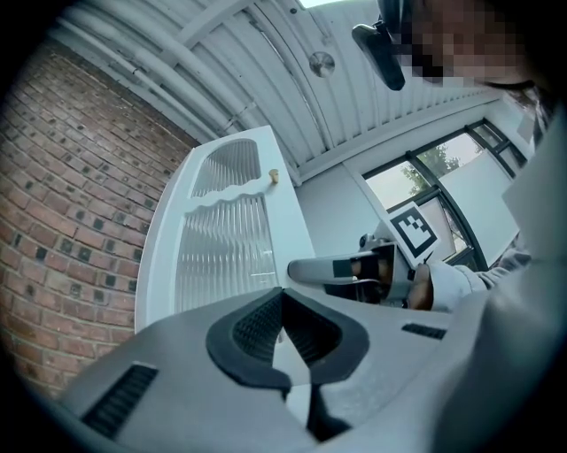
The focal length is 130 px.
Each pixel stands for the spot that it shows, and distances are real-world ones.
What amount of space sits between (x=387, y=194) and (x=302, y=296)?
2.023 m

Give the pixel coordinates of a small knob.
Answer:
(273, 176)

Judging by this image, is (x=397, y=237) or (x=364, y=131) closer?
(x=397, y=237)

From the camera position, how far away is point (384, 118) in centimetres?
123.6

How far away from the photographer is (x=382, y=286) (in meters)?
0.131

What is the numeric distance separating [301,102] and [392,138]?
4.386 feet

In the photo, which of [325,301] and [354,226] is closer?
[325,301]

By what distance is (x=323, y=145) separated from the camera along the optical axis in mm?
1581

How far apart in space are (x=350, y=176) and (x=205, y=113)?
5.287 ft

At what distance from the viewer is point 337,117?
1.239 metres

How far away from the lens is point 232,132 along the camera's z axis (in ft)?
2.897

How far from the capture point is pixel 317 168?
1.640 metres

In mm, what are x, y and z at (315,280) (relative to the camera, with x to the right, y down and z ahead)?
(37, 62, 144)

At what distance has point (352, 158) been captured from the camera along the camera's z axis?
1.562m

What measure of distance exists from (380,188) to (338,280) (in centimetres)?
201.5

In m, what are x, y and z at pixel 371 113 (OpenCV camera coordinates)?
(1.106, -1.413, 1.195)

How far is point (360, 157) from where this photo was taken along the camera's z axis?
1.533 m

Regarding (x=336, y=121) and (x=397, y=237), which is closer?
(x=397, y=237)
